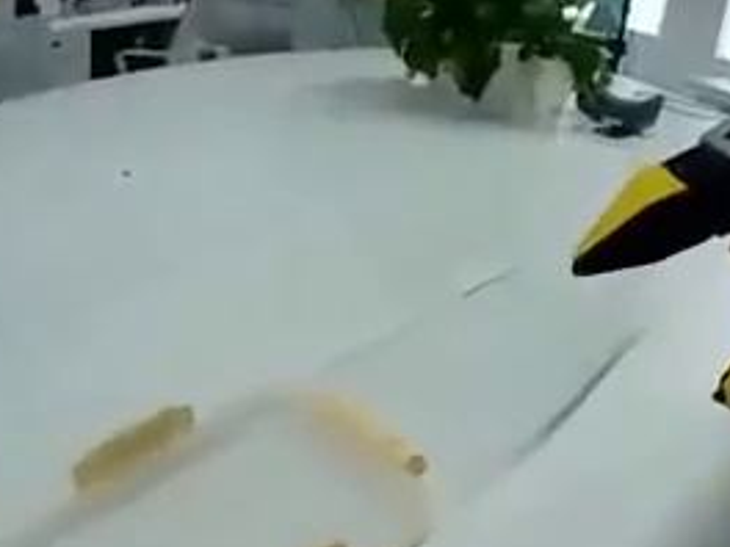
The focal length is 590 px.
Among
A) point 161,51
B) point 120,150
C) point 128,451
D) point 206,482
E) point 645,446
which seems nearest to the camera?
point 128,451

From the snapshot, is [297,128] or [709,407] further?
[297,128]

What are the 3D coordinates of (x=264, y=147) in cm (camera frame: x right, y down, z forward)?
(-11.8, -14.4, 65.6)

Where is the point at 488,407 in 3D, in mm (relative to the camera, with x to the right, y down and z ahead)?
(64, 70, 296)

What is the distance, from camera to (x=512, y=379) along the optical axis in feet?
1.043

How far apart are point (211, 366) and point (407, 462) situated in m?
0.124

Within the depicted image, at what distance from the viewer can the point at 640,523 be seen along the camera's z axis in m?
0.227

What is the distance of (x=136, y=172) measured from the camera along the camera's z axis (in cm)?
57.0

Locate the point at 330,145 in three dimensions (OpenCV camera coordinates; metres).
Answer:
(-0.044, -0.151, 0.680)

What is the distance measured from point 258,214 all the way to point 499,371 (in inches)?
10.11

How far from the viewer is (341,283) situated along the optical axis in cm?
39.7

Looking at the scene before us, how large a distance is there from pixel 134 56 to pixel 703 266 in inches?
123.36

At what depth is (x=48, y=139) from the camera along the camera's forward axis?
68.7 cm

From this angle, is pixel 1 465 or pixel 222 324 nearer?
pixel 1 465

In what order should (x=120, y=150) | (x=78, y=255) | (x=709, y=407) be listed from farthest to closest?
(x=120, y=150), (x=78, y=255), (x=709, y=407)

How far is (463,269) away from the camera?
1.406ft

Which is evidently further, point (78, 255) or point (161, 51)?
point (161, 51)

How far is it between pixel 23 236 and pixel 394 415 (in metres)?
0.363

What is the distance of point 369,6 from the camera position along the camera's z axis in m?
1.631

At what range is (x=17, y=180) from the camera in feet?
1.828

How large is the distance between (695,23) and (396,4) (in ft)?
18.525

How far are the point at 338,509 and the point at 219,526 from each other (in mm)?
51

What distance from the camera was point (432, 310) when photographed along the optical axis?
1.234ft
